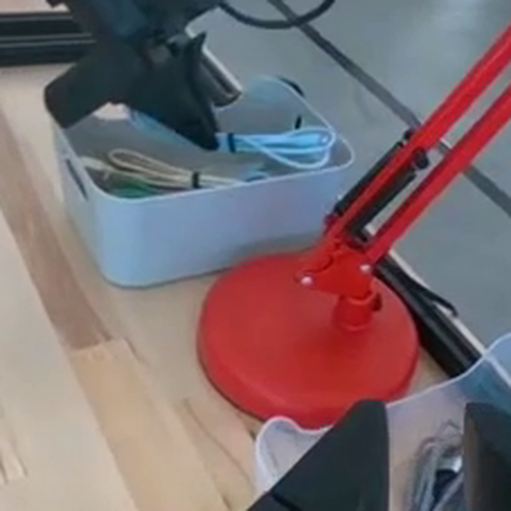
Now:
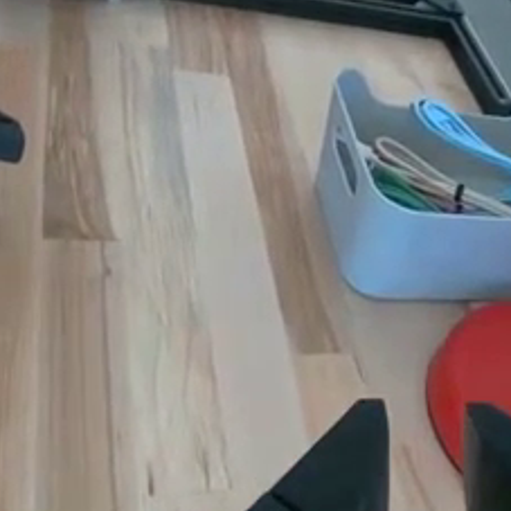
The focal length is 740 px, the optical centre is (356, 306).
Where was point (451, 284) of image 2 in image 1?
[200, 257]
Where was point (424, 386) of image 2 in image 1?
[195, 348]
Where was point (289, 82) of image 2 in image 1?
[25, 123]
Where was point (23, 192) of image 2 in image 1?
out of view
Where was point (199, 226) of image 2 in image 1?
out of view
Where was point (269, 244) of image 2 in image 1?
[28, 266]
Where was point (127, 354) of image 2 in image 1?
out of view
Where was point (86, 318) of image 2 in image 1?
out of view
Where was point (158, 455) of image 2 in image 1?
out of view
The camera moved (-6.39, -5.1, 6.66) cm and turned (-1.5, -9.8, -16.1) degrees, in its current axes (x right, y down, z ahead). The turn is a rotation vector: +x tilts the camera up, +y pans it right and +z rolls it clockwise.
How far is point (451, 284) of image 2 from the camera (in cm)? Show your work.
Same point in image 1: (200, 257)
Lens distortion: small
Without the rotation = (200, 257) rotated by (1.5, 9.8, 16.1) degrees = (349, 216)
Disparity in x = 349 - 451 = -102 px
Pixels from centre = 349 - 356 = -7 px
Depth = (focal length × move right - pixels from centre × move ahead) / disparity = (740 × (-6.39) - (-7) × 6.66) / (-102) = (-4728.6 - (-46.62)) / (-102) = -4681.98 / (-102) = 45.9 cm
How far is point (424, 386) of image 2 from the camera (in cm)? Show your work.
Same point in image 1: (195, 348)
Lens distortion: small
Without the rotation = (195, 348) rotated by (1.5, 9.8, 16.1) degrees = (320, 300)
Disparity in x = 320 - 424 = -104 px
Pixels from centre = 320 - 356 = -36 px
Depth = (focal length × move right - pixels from centre × move ahead) / disparity = (740 × (-6.39) - (-36) × 6.66) / (-104) = (-4728.6 - (-239.76)) / (-104) = -4488.84 / (-104) = 43.2 cm
